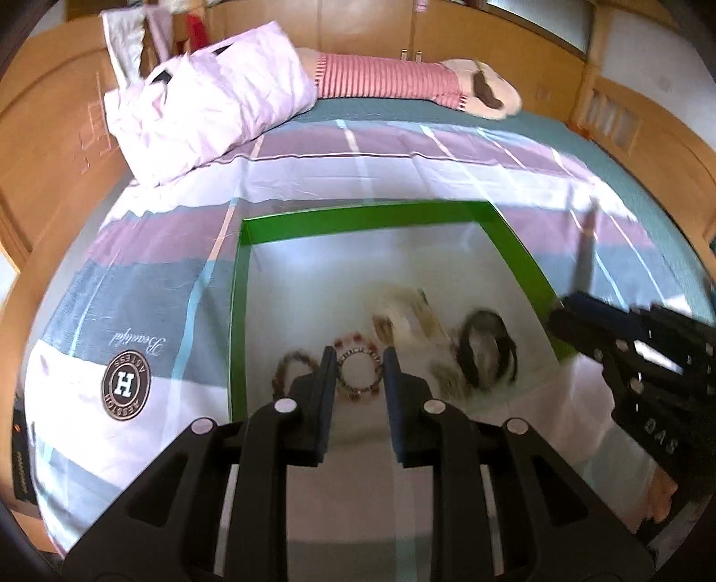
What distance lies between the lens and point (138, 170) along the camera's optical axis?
0.375 meters

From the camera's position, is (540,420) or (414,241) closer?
(540,420)

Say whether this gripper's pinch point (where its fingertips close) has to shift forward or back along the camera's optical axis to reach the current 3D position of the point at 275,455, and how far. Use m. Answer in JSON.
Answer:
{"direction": "back", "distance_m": 0.073}

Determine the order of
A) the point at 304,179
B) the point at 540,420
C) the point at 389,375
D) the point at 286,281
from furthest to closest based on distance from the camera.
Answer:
the point at 304,179 → the point at 286,281 → the point at 540,420 → the point at 389,375

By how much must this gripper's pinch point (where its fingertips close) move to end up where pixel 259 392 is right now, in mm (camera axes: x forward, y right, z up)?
(81, -83, -57)

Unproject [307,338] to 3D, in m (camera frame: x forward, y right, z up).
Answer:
(0.250, -0.046, -0.049)

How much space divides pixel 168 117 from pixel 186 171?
0.146 meters

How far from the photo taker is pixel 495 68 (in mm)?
854

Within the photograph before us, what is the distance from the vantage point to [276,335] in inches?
9.85

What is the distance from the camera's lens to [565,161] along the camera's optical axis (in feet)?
1.908

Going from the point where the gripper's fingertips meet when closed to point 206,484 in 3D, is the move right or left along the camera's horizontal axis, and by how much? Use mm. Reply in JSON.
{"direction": "left", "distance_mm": 38}

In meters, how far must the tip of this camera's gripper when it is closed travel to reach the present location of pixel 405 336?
0.099

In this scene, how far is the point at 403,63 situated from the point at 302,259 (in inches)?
35.59

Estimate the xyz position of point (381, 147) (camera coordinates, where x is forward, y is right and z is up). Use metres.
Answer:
(0.510, 0.049, 0.278)

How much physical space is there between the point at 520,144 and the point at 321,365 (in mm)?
816

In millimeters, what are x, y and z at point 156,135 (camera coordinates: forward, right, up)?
(381, -401, 299)

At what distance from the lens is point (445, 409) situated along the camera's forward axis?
0.253 feet

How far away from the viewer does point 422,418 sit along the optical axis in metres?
0.076

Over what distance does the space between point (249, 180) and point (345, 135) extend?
0.815 ft

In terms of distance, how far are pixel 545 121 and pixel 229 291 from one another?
1522 mm

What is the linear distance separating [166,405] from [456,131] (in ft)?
2.562

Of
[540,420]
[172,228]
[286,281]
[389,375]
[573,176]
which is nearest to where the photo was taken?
[389,375]

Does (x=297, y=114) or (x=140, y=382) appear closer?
(x=140, y=382)

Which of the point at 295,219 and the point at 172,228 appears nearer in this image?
the point at 295,219

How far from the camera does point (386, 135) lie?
0.550 meters

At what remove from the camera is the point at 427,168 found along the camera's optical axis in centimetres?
46.6

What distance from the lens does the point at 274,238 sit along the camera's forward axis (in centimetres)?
27.1
